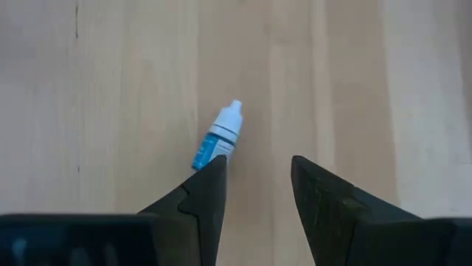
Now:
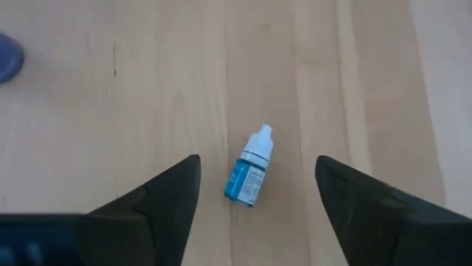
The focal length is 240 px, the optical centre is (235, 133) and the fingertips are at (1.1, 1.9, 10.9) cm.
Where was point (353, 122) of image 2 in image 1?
[320, 104]
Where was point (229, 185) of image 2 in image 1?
[197, 158]
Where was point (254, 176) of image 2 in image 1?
[223, 149]
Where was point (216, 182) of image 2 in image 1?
[184, 155]
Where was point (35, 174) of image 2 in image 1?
out of view
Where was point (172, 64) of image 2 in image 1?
[140, 31]
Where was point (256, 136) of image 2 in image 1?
[226, 110]
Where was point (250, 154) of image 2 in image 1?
[219, 128]
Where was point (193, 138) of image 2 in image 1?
[161, 108]
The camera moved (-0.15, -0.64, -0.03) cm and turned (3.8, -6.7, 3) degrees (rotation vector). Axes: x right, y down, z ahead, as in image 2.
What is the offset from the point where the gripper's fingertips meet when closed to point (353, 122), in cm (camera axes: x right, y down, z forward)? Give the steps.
In image 1: (320, 104)
Lens distortion: small
Without the rotation = (320, 104) rotated by (-3.8, 6.7, -3) degrees = (351, 114)
Parallax in y = 114 − 122 = -8 px, too small to triangulate
Depth ≈ 16.2 cm
Right of the camera = (x − centre x) × depth / focal length = (353 − 235) × 16.2 / 240 = 8.0 cm
Down from the camera = (y − centre y) × depth / focal length = (122 − 133) × 16.2 / 240 = -0.7 cm
From the fingertips = (right, down, depth) − fingertips = (8.0, -0.7, 16.2) − (1.1, 1.9, 10.9) = (6.9, -2.6, 5.3) cm
If I closed now, would that point be between the fingertips? no
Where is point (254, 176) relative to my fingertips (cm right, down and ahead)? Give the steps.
In image 1: (223, 149)
Lens distortion: small
Without the rotation = (223, 149) rotated by (-3.8, 6.7, -3) degrees = (252, 165)
Parallax in y = 165 − 176 = -11 px
Pixels from centre = 165 − 133 = 32 px
Depth = (focal length × move down − pixels from centre × move ahead) / parallax = (240 × (-0.64) − 32 × (-0.03)) / (-11) = (-153.6 − (-0.96)) / (-11) = -152.64 / (-11) = 13.9 cm
Right of the camera = (x − centre x) × depth / focal length = (254 − 235) × 13.9 / 240 = 1.1 cm
Down from the camera = (y − centre y) × depth / focal length = (176 − 133) × 13.9 / 240 = 2.5 cm
From the fingertips = (right, down, depth) − fingertips = (1.1, 2.5, 13.9) − (1.1, 1.9, 10.9) = (0.0, 0.6, 3.0) cm
If I closed now, would that point be between the fingertips? no
